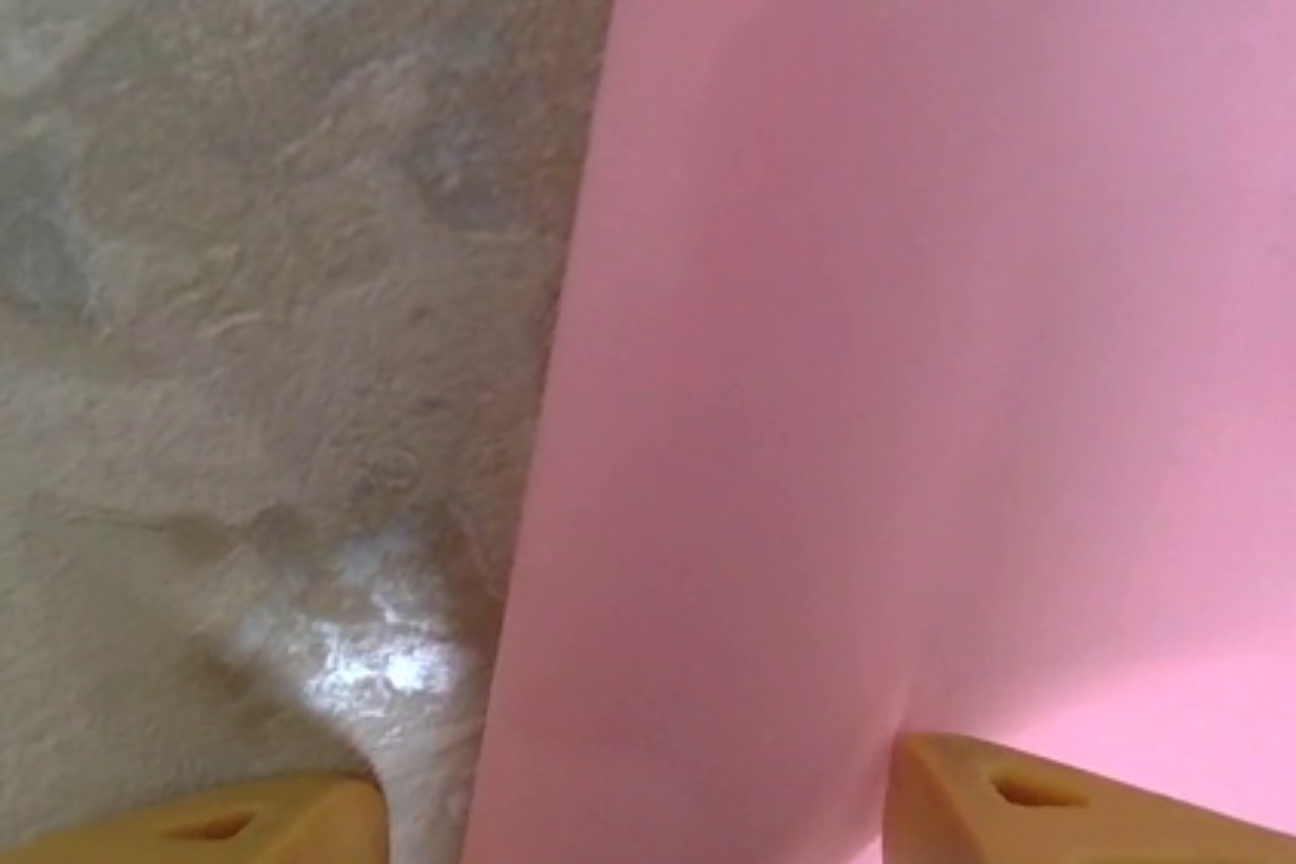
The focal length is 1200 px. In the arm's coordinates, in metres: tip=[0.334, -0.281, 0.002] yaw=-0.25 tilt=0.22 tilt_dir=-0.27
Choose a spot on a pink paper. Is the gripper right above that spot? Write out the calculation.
Pink paper: pixel (1070, 372)
Spot straight below the gripper: (607, 792)
Gap right in the picture ~ 0.033 m
Gap up in the picture ~ 0.034 m
Picture right, in the arm's axes = (cos(yaw), sin(yaw)) = (cos(-0.25), sin(-0.25)) = (0.969, -0.247)
Picture up, in the arm's axes = (-sin(yaw), cos(yaw)) = (0.247, 0.969)
Move = gap right * picture right + gap up * picture up = 0.033 * (0.969, -0.247) + 0.034 * (0.247, 0.969) = (0.040, 0.025) m
New position = tip + move = (0.334, -0.281) + (0.040, 0.025) = (0.374, -0.256) m
Distance to move = sqrt(0.040**2 + 0.025**2) = 0.047 m
Lined up (within 0.02 m)? 0.047 >= 0.02, so no
